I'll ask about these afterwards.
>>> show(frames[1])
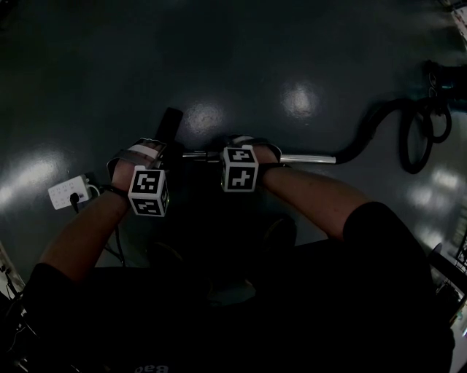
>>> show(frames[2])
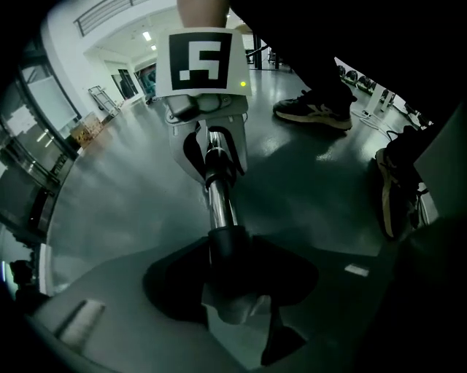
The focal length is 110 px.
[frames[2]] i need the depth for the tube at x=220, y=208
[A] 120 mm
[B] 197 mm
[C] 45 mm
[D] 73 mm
A
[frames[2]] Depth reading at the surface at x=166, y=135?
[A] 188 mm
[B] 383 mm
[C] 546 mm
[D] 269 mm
B
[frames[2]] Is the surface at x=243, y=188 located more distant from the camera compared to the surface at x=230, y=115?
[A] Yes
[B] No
A
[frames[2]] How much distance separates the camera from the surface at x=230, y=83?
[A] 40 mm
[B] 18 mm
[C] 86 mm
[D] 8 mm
C
